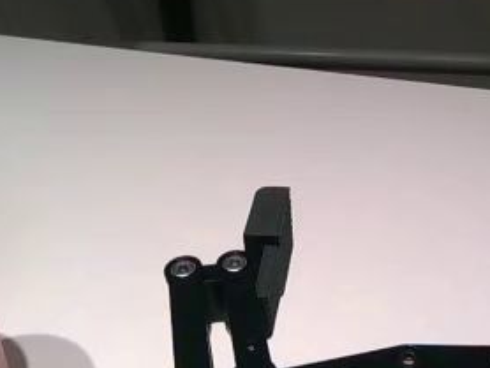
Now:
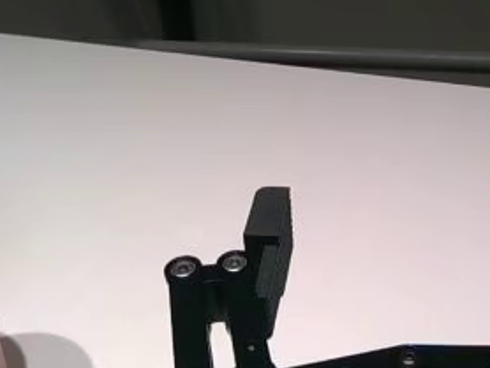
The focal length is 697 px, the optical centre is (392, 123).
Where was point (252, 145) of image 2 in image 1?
[252, 146]
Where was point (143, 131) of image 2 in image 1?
[143, 132]
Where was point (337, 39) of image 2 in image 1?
[336, 41]
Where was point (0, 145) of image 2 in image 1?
[1, 147]
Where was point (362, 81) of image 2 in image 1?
[361, 83]
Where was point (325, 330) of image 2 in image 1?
[325, 331]
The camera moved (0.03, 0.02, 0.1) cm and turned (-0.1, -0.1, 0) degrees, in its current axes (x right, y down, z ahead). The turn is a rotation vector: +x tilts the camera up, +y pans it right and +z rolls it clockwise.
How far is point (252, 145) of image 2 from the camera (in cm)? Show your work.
Match in image 1: (252, 146)
Lens distortion: small
Without the rotation = (252, 146) rotated by (0.1, 0.1, 0) degrees = (253, 145)
Parallax in x = 253 - 252 = 1 px, too small to triangulate
Depth by eye ≈ 40.1 cm
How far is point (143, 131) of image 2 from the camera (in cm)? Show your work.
Match in image 1: (143, 132)
Lens distortion: small
Without the rotation = (143, 132) rotated by (0.1, 0.1, 0) degrees = (144, 131)
Parallax in x = 144 - 143 = 1 px, too small to triangulate
Depth by eye ≈ 41.5 cm
